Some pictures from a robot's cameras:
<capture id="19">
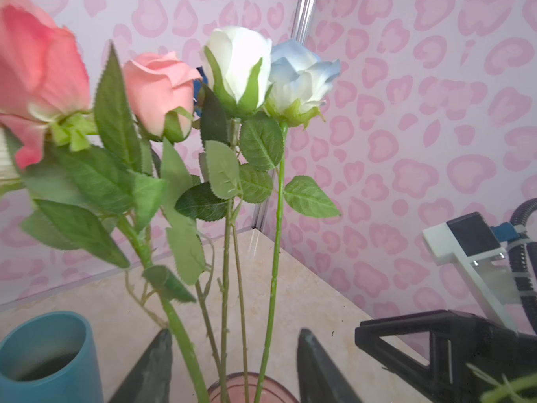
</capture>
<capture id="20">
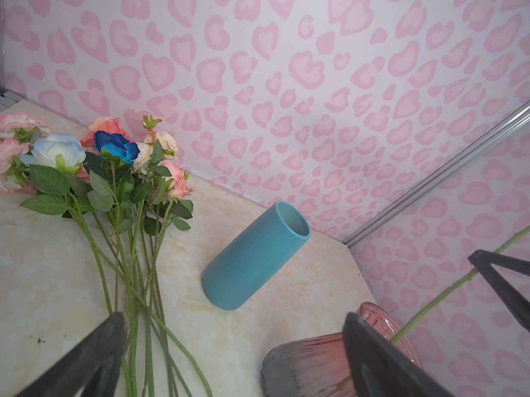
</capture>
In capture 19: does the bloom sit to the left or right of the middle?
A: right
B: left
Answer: B
